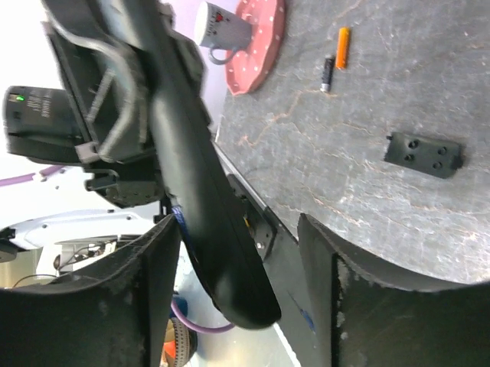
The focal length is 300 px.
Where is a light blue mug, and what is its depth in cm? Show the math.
Position in the image: (220, 30)
Endpoints: (195, 25), (246, 49)
Size in pixels = √((246 - 195)² + (49 - 25)²) = 56 px
True size ≈ 9.6 cm
Depth = focal length · true size / size in pixels = 300 · 9.6 / 56 = 51.4 cm
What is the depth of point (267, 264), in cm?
44.1
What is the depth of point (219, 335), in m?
0.591
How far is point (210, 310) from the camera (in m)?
0.646
